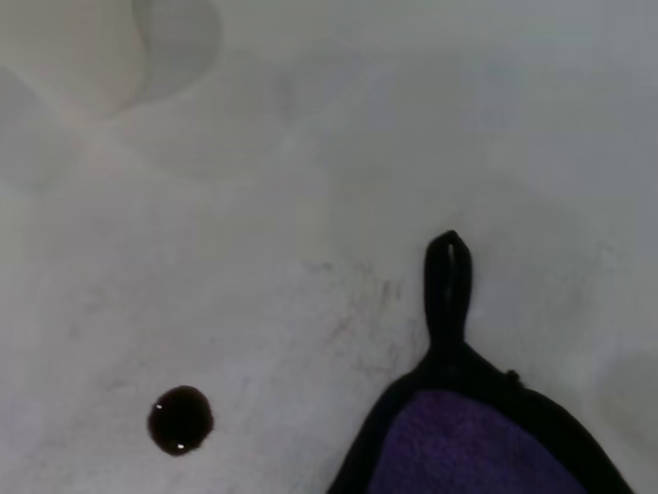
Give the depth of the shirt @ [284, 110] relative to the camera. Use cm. shirt not visible
